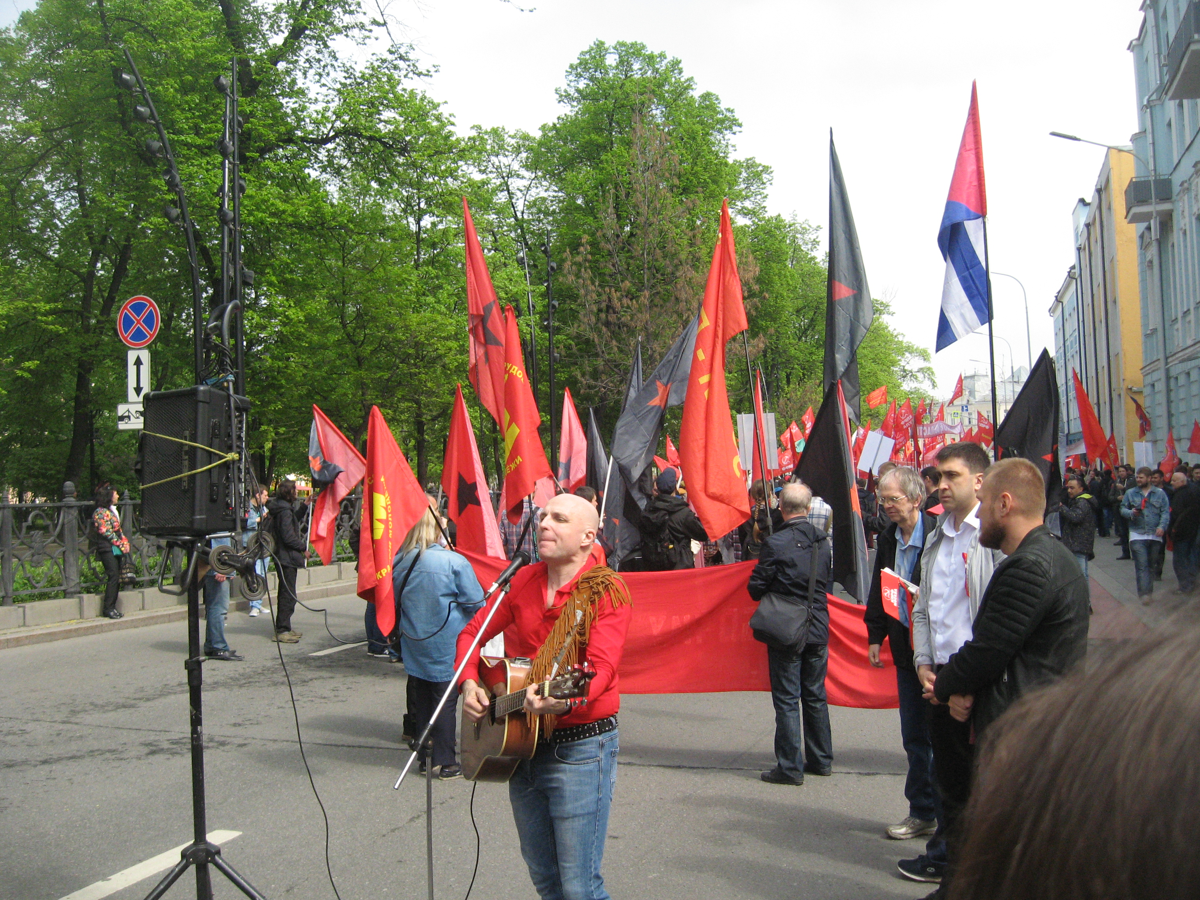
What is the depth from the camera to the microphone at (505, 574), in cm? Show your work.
Opposite edges: (485, 593), (528, 553)
Physical span across the line of sight ≈ 24.5 cm
Apparent span = √((528 − 485)² + (593 − 553)²) = 59 px
Focal length ≈ 920 px
Depth = focal length × physical span ÷ apparent span = 920 × 24.5 ÷ 59 = 382.0 cm
